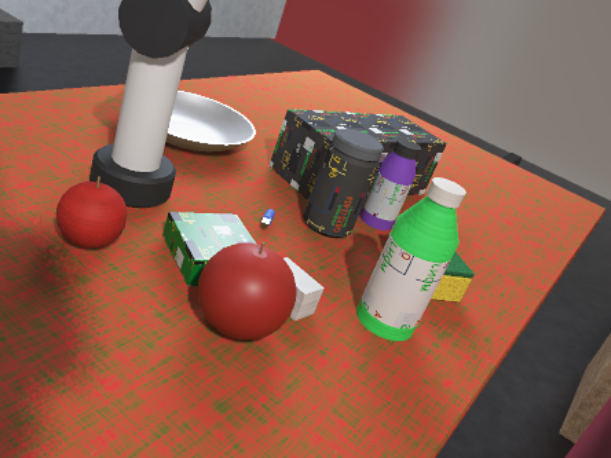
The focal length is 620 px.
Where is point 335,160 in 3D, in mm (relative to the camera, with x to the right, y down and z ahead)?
(32, -75, 675)

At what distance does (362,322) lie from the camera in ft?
1.930

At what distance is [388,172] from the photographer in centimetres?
74.8

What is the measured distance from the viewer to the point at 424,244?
0.534 metres

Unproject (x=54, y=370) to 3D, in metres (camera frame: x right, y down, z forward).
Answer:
(-0.172, 0.097, 0.418)

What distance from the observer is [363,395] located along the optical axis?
0.503 metres

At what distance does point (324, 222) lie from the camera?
703 mm

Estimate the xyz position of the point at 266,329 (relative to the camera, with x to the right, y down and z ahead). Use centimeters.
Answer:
(-3.1, 7.8, 48.4)

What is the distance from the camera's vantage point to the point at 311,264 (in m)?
0.652

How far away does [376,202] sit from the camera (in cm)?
76.6

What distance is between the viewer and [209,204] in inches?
27.32

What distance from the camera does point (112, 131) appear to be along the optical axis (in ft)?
2.548
